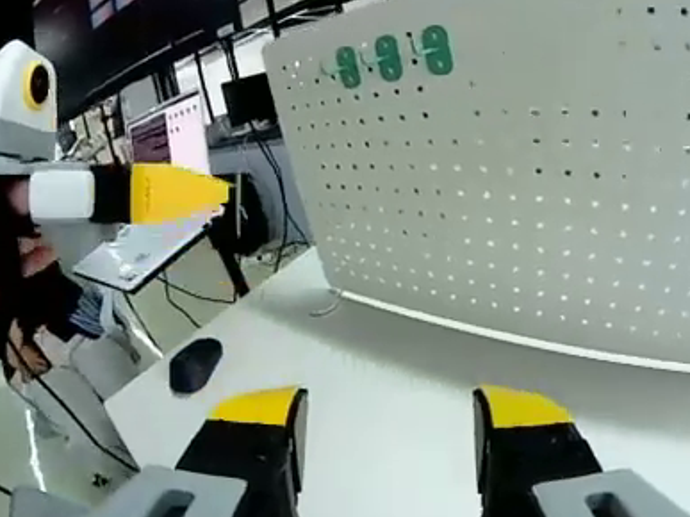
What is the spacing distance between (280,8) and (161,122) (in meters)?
4.164

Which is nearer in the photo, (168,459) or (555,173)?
(555,173)

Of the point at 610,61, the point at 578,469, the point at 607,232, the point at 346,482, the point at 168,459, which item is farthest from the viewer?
the point at 168,459

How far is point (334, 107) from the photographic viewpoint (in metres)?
0.390

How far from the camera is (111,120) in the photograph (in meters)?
3.631

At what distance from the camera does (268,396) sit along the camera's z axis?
10.1 cm

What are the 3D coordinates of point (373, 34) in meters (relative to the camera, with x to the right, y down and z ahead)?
(0.023, -0.209, 0.308)

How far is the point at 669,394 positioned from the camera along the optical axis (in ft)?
0.809

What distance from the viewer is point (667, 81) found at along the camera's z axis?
167 millimetres

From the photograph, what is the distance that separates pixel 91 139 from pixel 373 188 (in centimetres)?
505.4

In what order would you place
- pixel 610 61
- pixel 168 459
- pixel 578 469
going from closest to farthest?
pixel 578 469 → pixel 610 61 → pixel 168 459

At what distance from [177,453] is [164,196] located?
351mm

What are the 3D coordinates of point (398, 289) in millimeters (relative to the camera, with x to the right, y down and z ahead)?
(68, 40, 478)

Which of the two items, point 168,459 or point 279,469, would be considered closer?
point 279,469

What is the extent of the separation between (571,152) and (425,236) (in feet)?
0.610

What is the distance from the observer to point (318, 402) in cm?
40.0

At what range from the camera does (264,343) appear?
0.515m

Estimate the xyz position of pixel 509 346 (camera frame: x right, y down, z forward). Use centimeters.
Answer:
(18.2, 10.4, 39.0)

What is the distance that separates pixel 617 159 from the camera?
0.225m

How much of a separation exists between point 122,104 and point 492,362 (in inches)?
180.95

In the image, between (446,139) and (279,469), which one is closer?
(279,469)

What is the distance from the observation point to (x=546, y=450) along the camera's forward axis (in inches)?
2.60

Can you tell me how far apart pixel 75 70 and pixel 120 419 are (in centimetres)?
70.2
